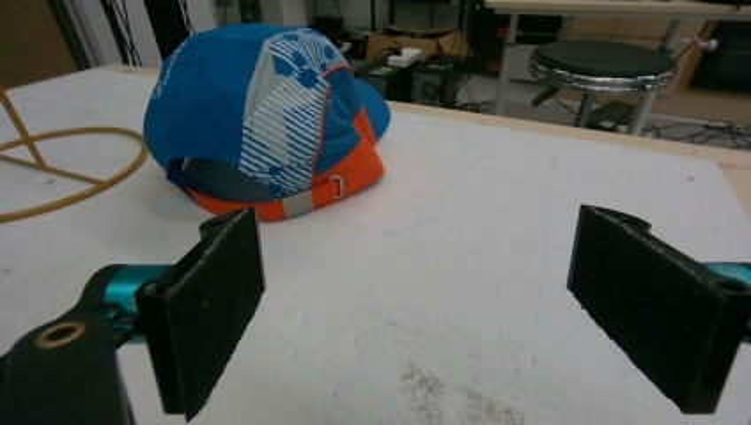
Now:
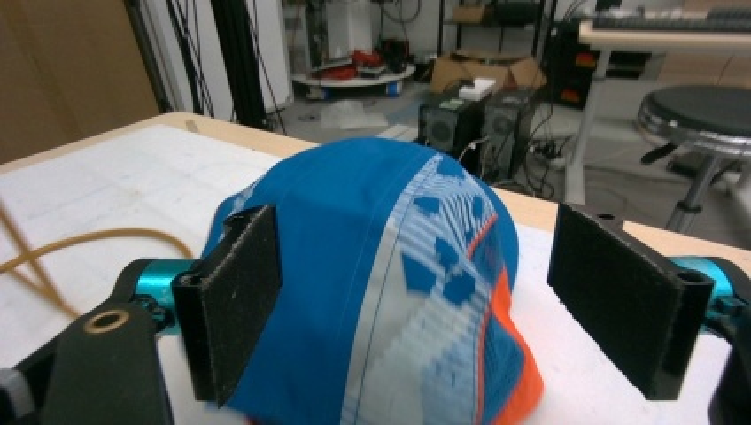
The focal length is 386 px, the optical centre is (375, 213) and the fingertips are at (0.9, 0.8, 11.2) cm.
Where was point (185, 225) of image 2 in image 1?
[134, 124]
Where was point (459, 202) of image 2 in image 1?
[313, 46]
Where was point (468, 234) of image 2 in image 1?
[322, 65]
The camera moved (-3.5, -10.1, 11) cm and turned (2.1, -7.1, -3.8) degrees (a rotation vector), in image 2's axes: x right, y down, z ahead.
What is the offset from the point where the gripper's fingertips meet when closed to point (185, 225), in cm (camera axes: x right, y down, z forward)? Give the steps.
Match in image 1: (134, 124)
Lens distortion: small
Without the rotation = (134, 124) rotated by (-2.1, 7.1, 3.8) degrees = (203, 131)
Disparity in y = 131 − 225 = -94 px
Pixels from centre = 131 − 213 = -82 px
Depth = (focal length × move down − pixels from centre × move ahead) / disparity = (386 × (-10.1) − (-82) × 11) / (-94) = (-3898.6 − (-902)) / (-94) = -2996.6 / (-94) = 31.9 cm
Right of the camera = (x − centre x) × depth / focal length = (185 − 375) × 31.9 / 386 = -15.7 cm
Down from the camera = (y − centre y) × depth / focal length = (225 − 213) × 31.9 / 386 = 1.0 cm
Offset = (right, down, depth) − fingertips = (-15.7, 1.0, 31.9) − (0.9, 0.8, 11.2) = (-16.6, 0.2, 20.7) cm
Would closing now pinch that exact spot? no
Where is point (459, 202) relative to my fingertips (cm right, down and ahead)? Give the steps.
Match in image 1: (313, 46)
Lens distortion: small
Without the rotation = (313, 46) rotated by (-2.1, 7.1, 3.8) degrees = (372, 62)
Disparity in y = 62 − 202 = -140 px
Pixels from centre = 62 − 213 = -151 px
Depth = (focal length × move down − pixels from centre × move ahead) / disparity = (386 × (-10.1) − (-151) × 11) / (-140) = (-3898.6 − (-1661)) / (-140) = -2237.6 / (-140) = 16.0 cm
Right of the camera = (x − centre x) × depth / focal length = (459 − 375) × 16.0 / 386 = 3.5 cm
Down from the camera = (y − centre y) × depth / focal length = (202 − 213) × 16.0 / 386 = -0.5 cm
Offset = (right, down, depth) − fingertips = (3.5, -0.5, 16.0) − (0.9, 0.8, 11.2) = (2.6, -1.3, 4.8) cm
Would closing now pinch that exact spot? no
